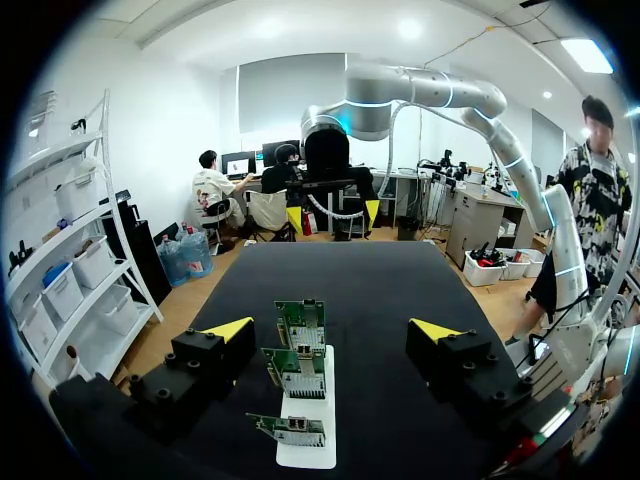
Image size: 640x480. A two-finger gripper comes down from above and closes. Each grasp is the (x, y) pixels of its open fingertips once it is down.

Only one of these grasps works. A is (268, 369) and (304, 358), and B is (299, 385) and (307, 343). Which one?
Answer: B

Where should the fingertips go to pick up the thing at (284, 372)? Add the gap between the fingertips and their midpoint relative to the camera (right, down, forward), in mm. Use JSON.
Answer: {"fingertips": [[262, 357], [331, 361]], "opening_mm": 78, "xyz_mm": [-38, 129, 207]}

